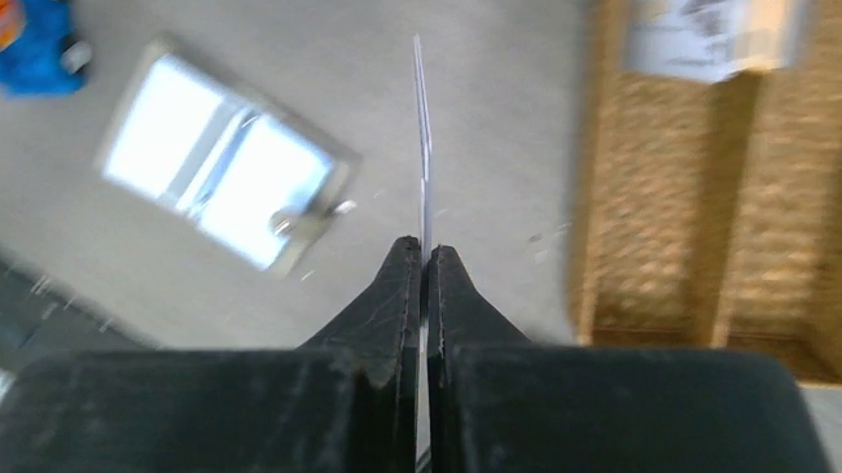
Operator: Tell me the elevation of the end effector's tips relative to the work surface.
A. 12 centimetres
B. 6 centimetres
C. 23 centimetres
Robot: C
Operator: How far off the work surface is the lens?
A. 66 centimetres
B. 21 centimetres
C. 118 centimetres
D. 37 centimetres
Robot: D
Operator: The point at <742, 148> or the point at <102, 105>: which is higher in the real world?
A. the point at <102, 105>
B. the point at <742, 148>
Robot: B
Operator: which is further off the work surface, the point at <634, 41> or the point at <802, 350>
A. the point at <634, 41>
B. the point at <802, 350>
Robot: A
